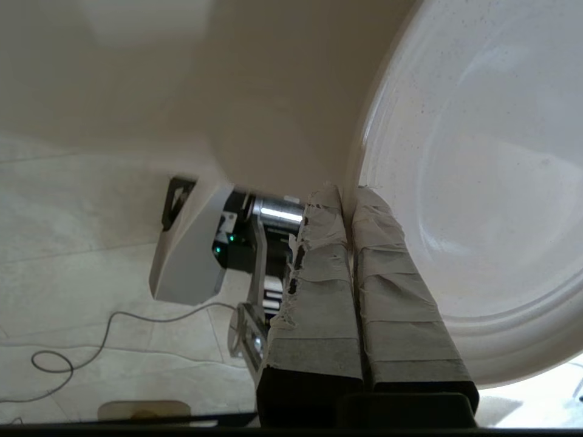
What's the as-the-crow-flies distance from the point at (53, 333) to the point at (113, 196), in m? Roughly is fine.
0.7 meters
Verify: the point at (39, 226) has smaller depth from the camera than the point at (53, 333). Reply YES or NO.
YES
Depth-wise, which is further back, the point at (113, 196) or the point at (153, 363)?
the point at (153, 363)
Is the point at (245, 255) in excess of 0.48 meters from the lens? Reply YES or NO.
YES
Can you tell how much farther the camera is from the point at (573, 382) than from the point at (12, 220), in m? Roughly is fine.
0.8 meters
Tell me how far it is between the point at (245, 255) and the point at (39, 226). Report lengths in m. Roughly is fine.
0.6 meters
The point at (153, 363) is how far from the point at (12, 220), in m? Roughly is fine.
0.8 meters
